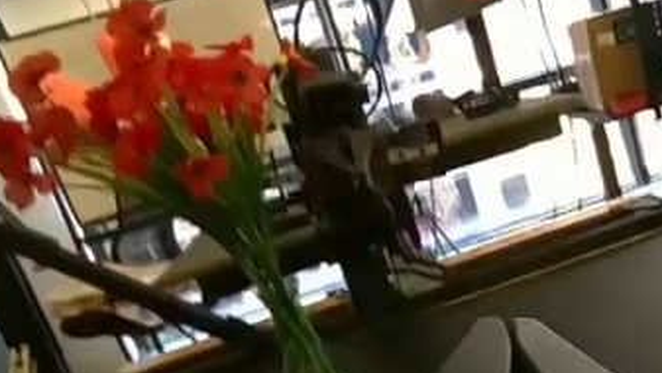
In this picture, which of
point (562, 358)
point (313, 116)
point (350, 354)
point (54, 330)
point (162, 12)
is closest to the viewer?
point (562, 358)

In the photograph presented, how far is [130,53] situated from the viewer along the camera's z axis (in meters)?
0.40

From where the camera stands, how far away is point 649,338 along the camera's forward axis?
47.2 cm

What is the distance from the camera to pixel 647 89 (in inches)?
87.96

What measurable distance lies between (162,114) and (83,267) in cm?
38.2

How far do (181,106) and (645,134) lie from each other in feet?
11.96

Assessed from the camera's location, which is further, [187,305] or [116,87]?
[187,305]

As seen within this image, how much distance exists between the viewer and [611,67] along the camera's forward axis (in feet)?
7.46

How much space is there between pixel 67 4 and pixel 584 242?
3447mm

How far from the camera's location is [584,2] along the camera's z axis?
3531 mm

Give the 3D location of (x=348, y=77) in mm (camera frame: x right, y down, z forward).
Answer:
(19, -97, 583)

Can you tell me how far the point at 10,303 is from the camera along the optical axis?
0.73 meters

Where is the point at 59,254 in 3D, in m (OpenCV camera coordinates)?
(-0.277, 0.073, 0.726)

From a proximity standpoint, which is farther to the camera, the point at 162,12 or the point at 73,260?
the point at 73,260

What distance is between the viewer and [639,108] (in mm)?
2210

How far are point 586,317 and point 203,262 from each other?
0.74 meters

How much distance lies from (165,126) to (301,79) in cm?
20.5

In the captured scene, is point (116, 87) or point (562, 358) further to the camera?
point (116, 87)

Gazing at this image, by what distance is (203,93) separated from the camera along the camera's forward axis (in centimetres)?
40.5

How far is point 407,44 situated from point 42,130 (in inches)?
133.46

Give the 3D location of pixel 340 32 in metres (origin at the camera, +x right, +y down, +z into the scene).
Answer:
(0.078, -0.889, 3.817)

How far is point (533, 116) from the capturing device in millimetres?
1068

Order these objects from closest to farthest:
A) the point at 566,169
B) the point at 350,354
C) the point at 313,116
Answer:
the point at 313,116, the point at 350,354, the point at 566,169
